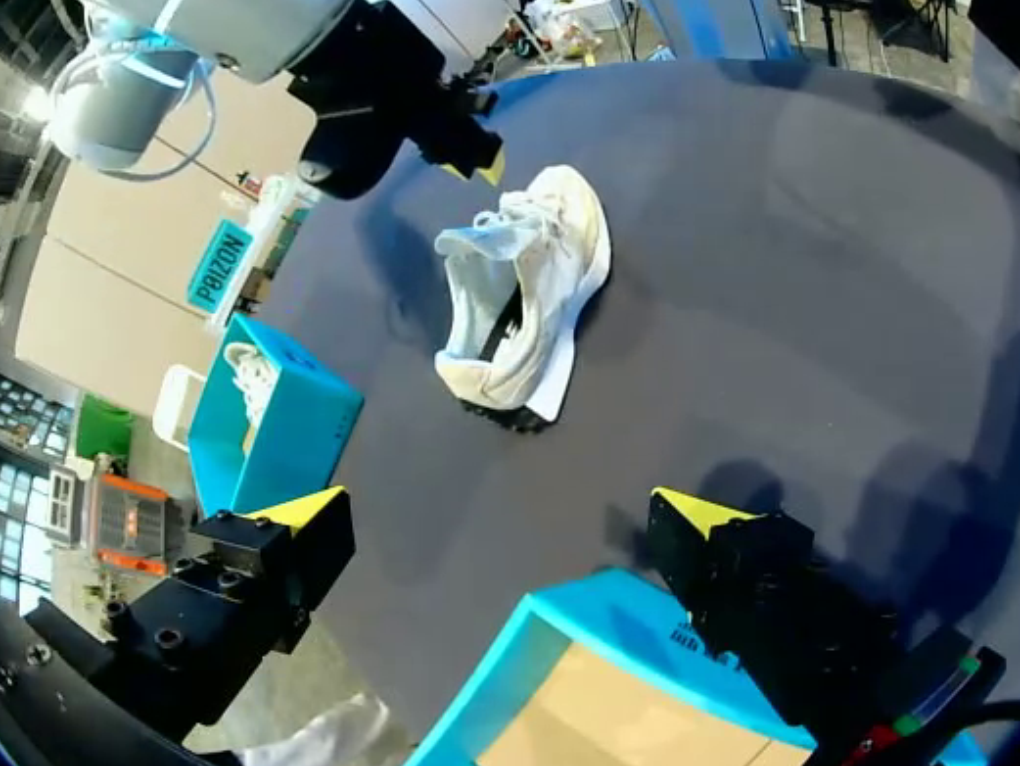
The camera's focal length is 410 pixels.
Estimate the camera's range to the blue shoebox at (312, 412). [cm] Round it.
51
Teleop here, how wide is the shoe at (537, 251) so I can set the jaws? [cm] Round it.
15
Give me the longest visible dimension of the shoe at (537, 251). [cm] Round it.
21
